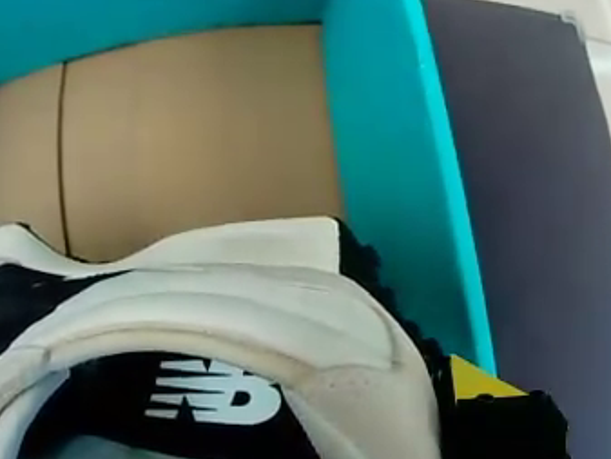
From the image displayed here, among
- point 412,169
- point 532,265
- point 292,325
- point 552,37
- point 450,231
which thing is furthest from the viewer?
point 552,37

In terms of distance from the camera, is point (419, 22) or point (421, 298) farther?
point (421, 298)

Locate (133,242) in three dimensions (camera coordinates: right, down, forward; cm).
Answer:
(-12.1, 0.9, 24.5)

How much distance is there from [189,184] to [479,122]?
238mm

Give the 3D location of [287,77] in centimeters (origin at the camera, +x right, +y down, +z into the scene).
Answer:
(-1.8, -10.8, 26.3)

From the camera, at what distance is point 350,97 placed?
220 mm

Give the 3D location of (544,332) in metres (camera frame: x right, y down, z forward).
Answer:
(0.211, 0.099, 0.288)

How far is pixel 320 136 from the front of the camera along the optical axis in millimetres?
265

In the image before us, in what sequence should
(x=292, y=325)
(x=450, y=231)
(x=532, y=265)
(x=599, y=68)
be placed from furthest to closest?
(x=599, y=68) > (x=532, y=265) > (x=450, y=231) > (x=292, y=325)

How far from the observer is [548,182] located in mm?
300

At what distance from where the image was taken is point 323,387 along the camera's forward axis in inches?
3.02

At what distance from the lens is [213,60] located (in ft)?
0.838

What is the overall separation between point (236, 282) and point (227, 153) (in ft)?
0.590

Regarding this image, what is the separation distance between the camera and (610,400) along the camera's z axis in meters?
0.298

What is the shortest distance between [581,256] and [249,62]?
1.142 feet

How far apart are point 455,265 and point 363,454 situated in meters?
0.089

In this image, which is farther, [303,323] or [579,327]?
[579,327]

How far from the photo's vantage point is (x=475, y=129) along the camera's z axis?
0.958 feet

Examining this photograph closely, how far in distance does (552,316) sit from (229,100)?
330mm

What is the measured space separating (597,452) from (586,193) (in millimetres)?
313

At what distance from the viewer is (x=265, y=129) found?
260 millimetres

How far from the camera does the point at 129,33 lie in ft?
0.763

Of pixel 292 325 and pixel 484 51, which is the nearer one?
pixel 292 325
